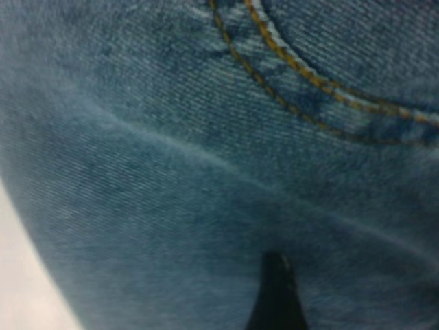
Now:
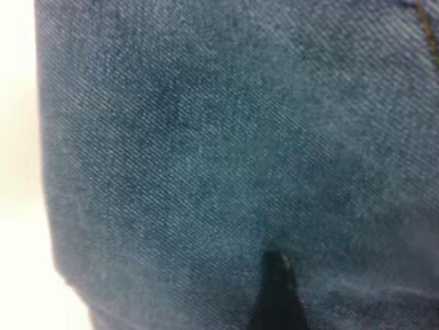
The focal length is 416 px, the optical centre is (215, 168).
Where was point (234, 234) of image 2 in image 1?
[175, 247]
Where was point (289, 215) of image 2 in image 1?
[213, 222]
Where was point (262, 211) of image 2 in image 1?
[190, 224]
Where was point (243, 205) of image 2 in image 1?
[173, 222]
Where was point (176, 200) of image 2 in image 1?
[120, 229]
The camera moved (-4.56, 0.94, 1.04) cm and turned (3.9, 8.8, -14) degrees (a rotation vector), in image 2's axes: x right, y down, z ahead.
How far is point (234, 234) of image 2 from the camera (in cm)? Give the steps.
In image 1: (175, 247)
Lens distortion: small
With the camera's turn undone = (175, 247) rotated by (-3.9, -8.8, 14) degrees = (86, 259)
Shift in x = 86 - 234 = -148 px
Pixels from centre = 86 - 215 = -129 px
Depth = (focal length * move right - pixels from centre * move ahead) / shift = (416 * (-4.56) - (-129) * 1.04) / (-148) = (-1896.96 - (-134.16)) / (-148) = -1762.8 / (-148) = 11.9 cm
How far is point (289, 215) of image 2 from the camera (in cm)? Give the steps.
In image 1: (213, 222)
Lens distortion: small
With the camera's turn undone = (213, 222) rotated by (-3.9, -8.8, 14) degrees = (132, 242)
Shift in x = 132 - 289 = -157 px
Pixels from centre = 132 - 215 = -83 px
Depth = (focal length * move right - pixels from centre * move ahead) / shift = (416 * (-4.56) - (-83) * 1.04) / (-157) = (-1896.96 - (-86.32)) / (-157) = -1810.64 / (-157) = 11.5 cm
